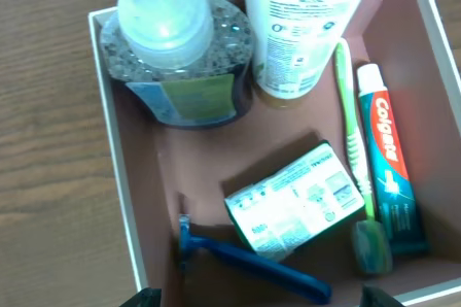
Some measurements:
**In the camera view, does sliding the toothpaste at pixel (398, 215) away from the bottle at pixel (176, 42) mean moving it left or right?**
Right.

**Would a robot be mistaken if it reported that the toothpaste appears left of the bottle at pixel (176, 42) in the camera image?**
Yes.

**At a constant speed, which of the toothpaste or the bottle at pixel (176, 42) would the camera reach sooner if heading straight for it?**
The bottle.

